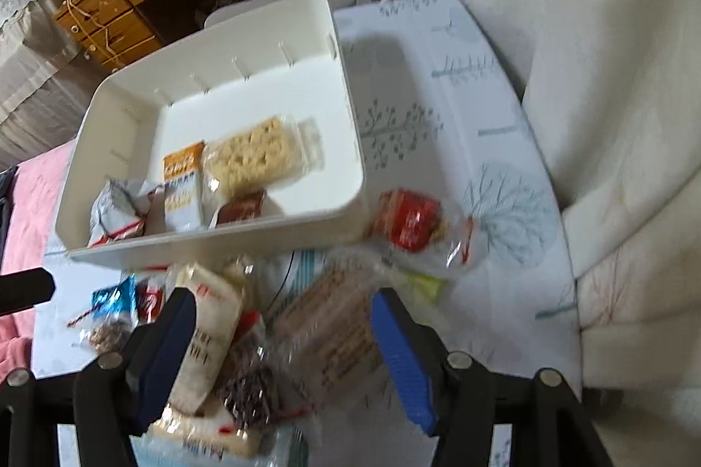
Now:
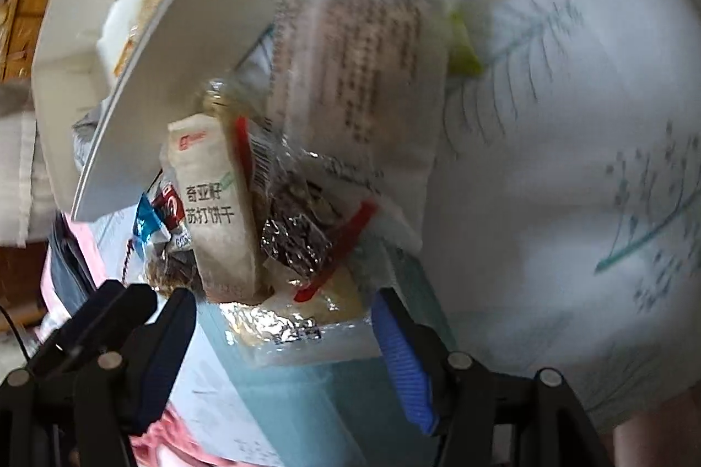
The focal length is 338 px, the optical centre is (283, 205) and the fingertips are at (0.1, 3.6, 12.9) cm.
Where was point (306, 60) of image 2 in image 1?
[323, 322]
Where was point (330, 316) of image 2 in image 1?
[233, 449]
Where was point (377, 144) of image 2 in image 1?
[332, 392]
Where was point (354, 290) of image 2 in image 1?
[258, 443]
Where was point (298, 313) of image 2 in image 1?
[214, 438]
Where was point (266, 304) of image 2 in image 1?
[195, 421]
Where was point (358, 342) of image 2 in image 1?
out of view
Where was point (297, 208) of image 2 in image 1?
[260, 388]
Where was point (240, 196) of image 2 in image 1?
[221, 354]
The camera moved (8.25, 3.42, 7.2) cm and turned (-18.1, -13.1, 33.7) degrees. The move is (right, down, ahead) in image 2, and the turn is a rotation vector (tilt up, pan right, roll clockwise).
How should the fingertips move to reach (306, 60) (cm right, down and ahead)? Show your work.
Match in image 1: (323, 322)
Lens distortion: small
Corrected for the turn = (323, 322) rotated by (18.1, 13.1, -33.7) degrees = (428, 155)
Shift in x = 428 − 306 = 122 px
Pixels from centre = 428 − 283 = 145 px
Depth = (focal length × move right − pixels from centre × move ahead) / shift = (338 × 8.25 − 145 × 7.2) / 122 = (2788.5 − 1044) / 122 = 1744.5 / 122 = 14.3 cm
Right of the camera ≈ 1.0 cm
Down from the camera ≈ -6.6 cm
Offset = (right, down, depth) − fingertips = (1.0, -6.6, 14.3) − (0.1, 3.6, 12.9) = (0.9, -10.2, 1.4) cm
If I closed now, would that point be between the fingertips? no
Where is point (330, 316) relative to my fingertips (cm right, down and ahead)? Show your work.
Match in image 1: (233, 449)
Lens distortion: too large to triangulate
Depth by eye ≈ 19.0 cm
Right of the camera ≈ 2.8 cm
Down from the camera ≈ 6.6 cm
Offset = (right, down, depth) − fingertips = (2.8, 6.6, 19.0) − (0.1, 3.6, 12.9) = (2.7, 3.0, 6.1) cm
If I closed now, would that point be between the fingertips? no
